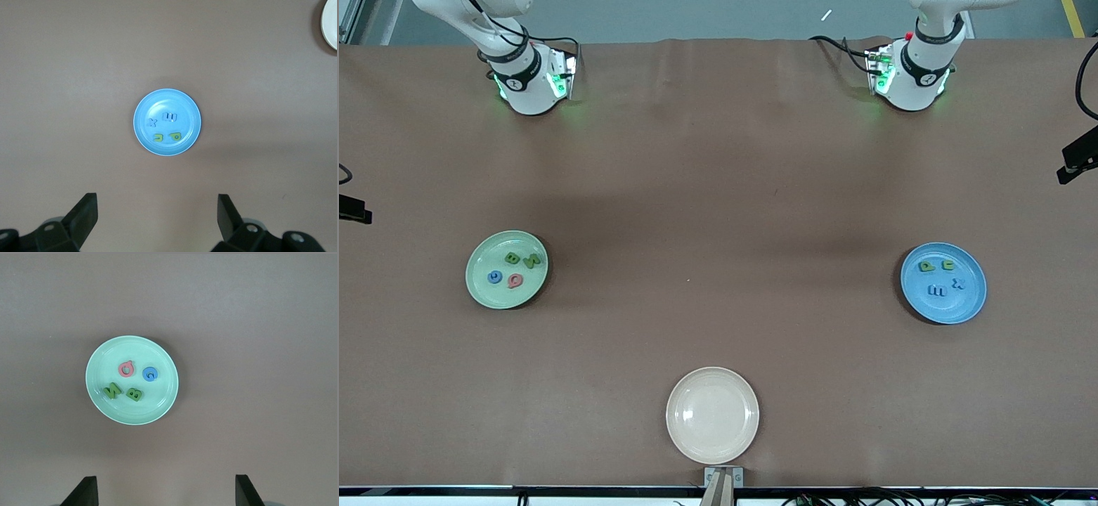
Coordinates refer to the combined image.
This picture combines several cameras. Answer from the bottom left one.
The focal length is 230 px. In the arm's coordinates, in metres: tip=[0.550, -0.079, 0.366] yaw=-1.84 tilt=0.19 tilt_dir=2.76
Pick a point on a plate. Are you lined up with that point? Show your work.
Plate: pixel (133, 380)
Where the gripper would land: (178, 370)
Offset right in the picture: about -0.102 m
Offset up in the picture: about -0.022 m
Picture right, in the arm's axes = (cos(yaw), sin(yaw)) = (cos(-1.84), sin(-1.84)) = (-0.266, -0.964)
Picture up, in the arm's axes = (-sin(yaw), cos(yaw)) = (0.964, -0.266)
Move = offset right * picture right + offset up * picture up = -0.102 * (-0.266, -0.964) + (-0.022) * (0.964, -0.266) = (0.006, 0.104) m
New position = tip + move = (0.550, -0.079) + (0.006, 0.104) = (0.556, 0.025) m
Distance to move = sqrt(0.006^2 + 0.104^2) = 0.104 m
Lined up (within 0.02 m)? 0.104 >= 0.02, so no
